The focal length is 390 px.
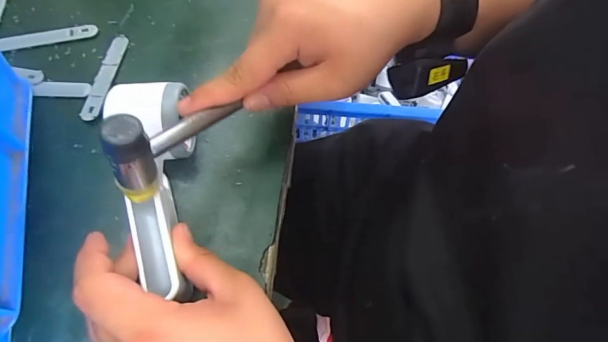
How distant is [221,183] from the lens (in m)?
0.315

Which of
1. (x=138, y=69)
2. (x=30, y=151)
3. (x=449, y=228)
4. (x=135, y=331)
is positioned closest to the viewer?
(x=135, y=331)

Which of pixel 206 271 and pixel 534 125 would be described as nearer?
pixel 534 125

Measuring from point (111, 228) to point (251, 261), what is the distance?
11.1 centimetres

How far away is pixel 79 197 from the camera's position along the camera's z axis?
307mm

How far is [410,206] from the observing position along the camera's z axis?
308 millimetres

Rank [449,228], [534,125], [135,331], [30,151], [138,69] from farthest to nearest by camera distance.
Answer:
[138,69] > [30,151] > [449,228] > [534,125] > [135,331]

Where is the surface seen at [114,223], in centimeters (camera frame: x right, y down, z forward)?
(-14.5, 4.0, 29.6)

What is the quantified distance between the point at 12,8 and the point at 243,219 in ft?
1.045

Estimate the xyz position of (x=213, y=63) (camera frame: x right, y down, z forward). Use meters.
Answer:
(-0.084, -0.101, 0.361)

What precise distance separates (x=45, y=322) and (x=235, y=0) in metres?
0.328

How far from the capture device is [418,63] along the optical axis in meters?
0.293

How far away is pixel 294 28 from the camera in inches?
9.33

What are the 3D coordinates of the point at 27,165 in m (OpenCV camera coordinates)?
(-0.217, -0.004, 0.303)

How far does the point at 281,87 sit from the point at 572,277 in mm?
193

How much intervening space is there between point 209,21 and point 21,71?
0.174 metres

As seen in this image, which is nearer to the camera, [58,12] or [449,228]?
[449,228]

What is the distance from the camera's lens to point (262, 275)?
0.286m

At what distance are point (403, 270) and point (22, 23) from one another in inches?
16.43

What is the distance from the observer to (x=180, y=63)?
1.184 ft

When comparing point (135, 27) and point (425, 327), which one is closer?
point (425, 327)

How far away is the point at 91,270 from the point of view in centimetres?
20.5

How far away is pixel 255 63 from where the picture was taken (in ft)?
0.808
